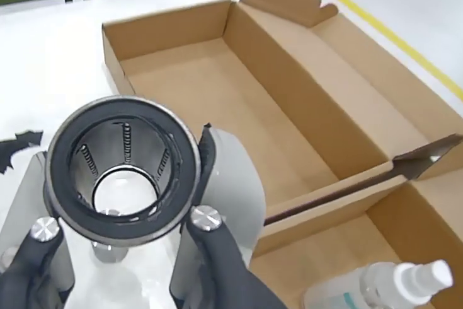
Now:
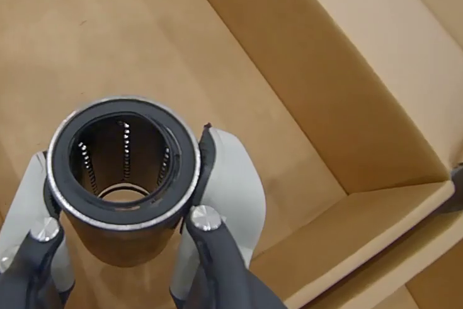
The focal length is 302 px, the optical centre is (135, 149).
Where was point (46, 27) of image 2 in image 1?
[181, 92]
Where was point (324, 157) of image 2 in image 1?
[333, 168]
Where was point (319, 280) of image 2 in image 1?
[328, 188]
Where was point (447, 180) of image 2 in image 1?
[388, 161]
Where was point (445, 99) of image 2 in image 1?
[391, 136]
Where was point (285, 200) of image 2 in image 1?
[312, 187]
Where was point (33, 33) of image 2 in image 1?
[175, 94]
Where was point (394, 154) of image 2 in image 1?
[365, 155]
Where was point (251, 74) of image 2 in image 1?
[291, 126]
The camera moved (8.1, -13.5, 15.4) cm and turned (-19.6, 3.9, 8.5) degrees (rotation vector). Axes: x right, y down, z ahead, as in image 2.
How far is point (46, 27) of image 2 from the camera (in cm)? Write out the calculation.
Match in image 1: (181, 92)
Lens distortion: small
Corrected for the turn = (181, 92) rotated by (19.6, -3.9, -8.5) degrees = (147, -32)
Disparity in x = 147 - 46 = 101 px
Pixels from centre = 147 - 135 = 12 px
Depth = (focal length * move right - pixels from centre * move ahead) / disparity = (302 * 8.1 - 12 * 15.4) / 101 = (2446.2 - 184.8) / 101 = 2261.4 / 101 = 22.4 cm
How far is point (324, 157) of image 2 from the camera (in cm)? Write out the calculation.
Match in image 1: (333, 168)
Lens distortion: too large to triangulate
Depth by eye ~ 19.0 cm
